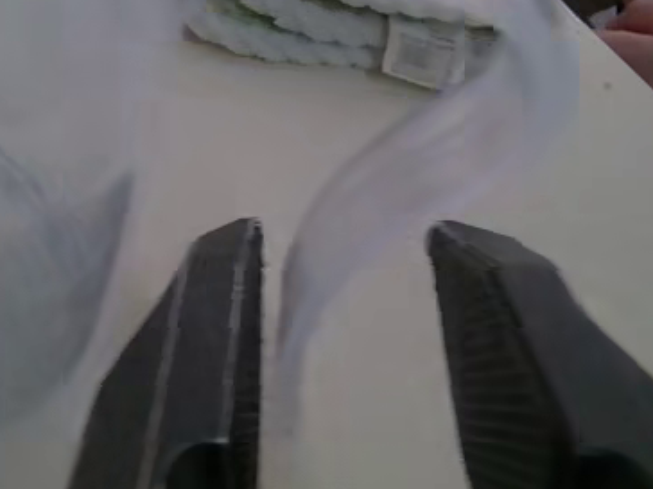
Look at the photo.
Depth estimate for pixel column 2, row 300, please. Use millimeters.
~124 millimeters
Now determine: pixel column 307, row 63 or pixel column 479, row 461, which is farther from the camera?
pixel column 307, row 63
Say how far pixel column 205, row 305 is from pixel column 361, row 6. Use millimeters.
~156 millimeters
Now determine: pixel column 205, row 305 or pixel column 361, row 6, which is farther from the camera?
pixel column 361, row 6
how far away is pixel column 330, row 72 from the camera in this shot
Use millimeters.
~212 millimeters
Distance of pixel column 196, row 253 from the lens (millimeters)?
~81 millimeters
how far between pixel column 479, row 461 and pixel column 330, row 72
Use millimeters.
~153 millimeters
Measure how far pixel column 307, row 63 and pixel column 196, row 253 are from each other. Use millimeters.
~137 millimeters
